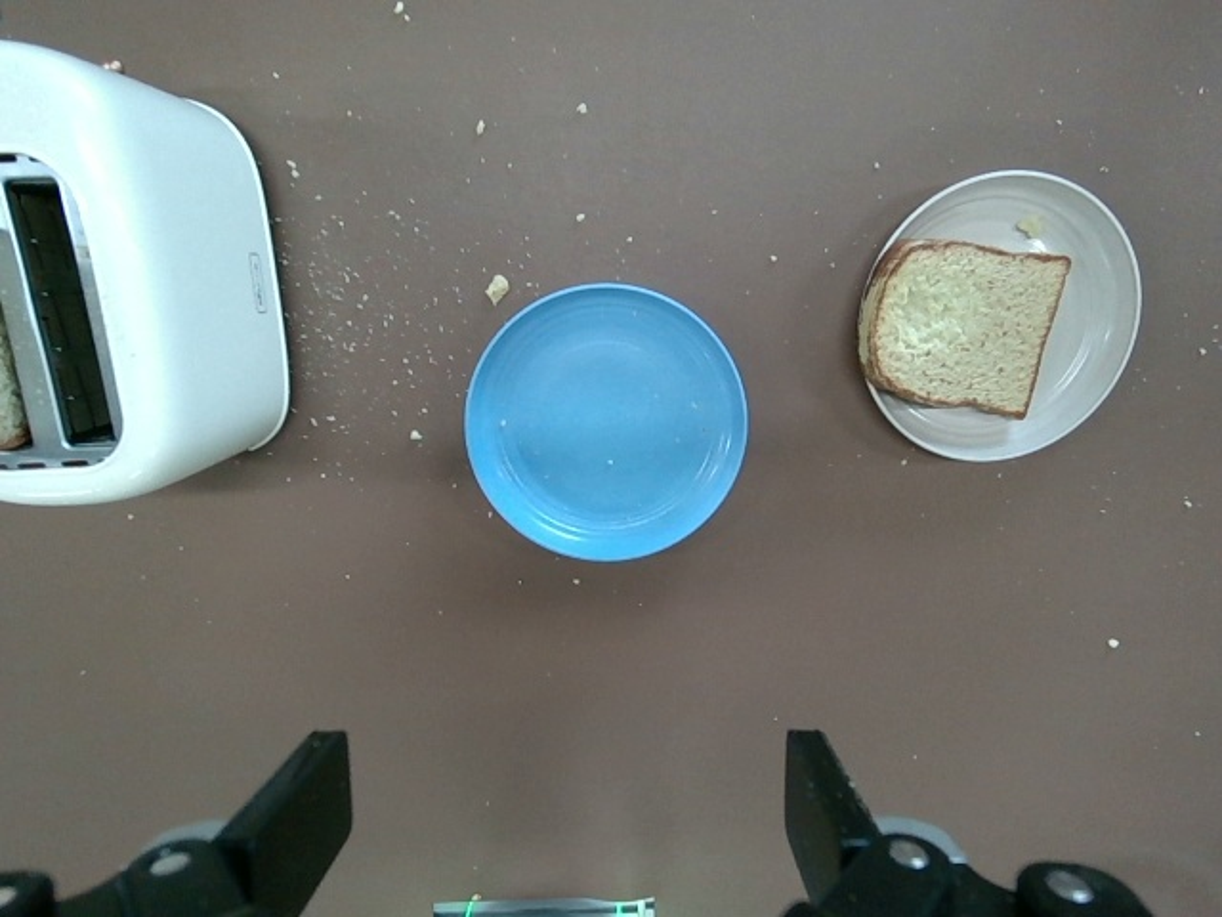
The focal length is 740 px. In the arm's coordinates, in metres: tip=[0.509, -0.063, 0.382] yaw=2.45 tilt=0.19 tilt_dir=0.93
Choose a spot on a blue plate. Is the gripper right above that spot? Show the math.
Blue plate: at (608, 400)
Spot straight below the gripper: (596, 405)
Error right in the image: about 0.008 m
Error up in the image: about 0.004 m
Image right, in the arm's axes = (cos(yaw), sin(yaw)) = (cos(2.45), sin(2.45)) = (-0.770, 0.638)
Image up, in the arm's axes = (-sin(yaw), cos(yaw)) = (-0.638, -0.770)
Move = error right * image right + error up * image up = 0.008 * (-0.770, 0.638) + 0.004 * (-0.638, -0.770) = (-0.009, 0.002) m
Target = tip + move = (0.509, -0.063) + (-0.009, 0.002) = (0.500, -0.061) m
Distance to move = sqrt((-0.009)^2 + 0.002^2) = 0.009 m
Lined up (within 0.02 m)? 0.009 < 0.02, so yes
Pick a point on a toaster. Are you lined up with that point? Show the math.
Toaster: at (142, 348)
Spot straight below the gripper: (596, 405)
Error right in the image: about -0.220 m
Error up in the image: about 0.067 m
Image right, in the arm's axes = (cos(yaw), sin(yaw)) = (cos(2.45), sin(2.45)) = (-0.770, 0.638)
Image up, in the arm's axes = (-sin(yaw), cos(yaw)) = (-0.638, -0.770)
Move = error right * image right + error up * image up = -0.220 * (-0.770, 0.638) + 0.067 * (-0.638, -0.770) = (0.127, -0.192) m
Target = tip + move = (0.509, -0.063) + (0.127, -0.192) = (0.636, -0.255) m
Distance to move = sqrt(0.127^2 + (-0.192)^2) = 0.230 m
Lined up (within 0.02 m)? 0.230 >= 0.02, so no
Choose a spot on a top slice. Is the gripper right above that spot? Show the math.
Top slice: at (957, 314)
Spot straight below the gripper: (596, 405)
Error right in the image: about 0.244 m
Error up in the image: about 0.062 m
Image right, in the arm's axes = (cos(yaw), sin(yaw)) = (cos(2.45), sin(2.45)) = (-0.770, 0.638)
Image up, in the arm's axes = (-sin(yaw), cos(yaw)) = (-0.638, -0.770)
Move = error right * image right + error up * image up = 0.244 * (-0.770, 0.638) + 0.062 * (-0.638, -0.770) = (-0.227, 0.108) m
Target = tip + move = (0.509, -0.063) + (-0.227, 0.108) = (0.282, 0.045) m
Distance to move = sqrt((-0.227)^2 + 0.108^2) = 0.251 m
Lined up (within 0.02 m)? 0.251 >= 0.02, so no
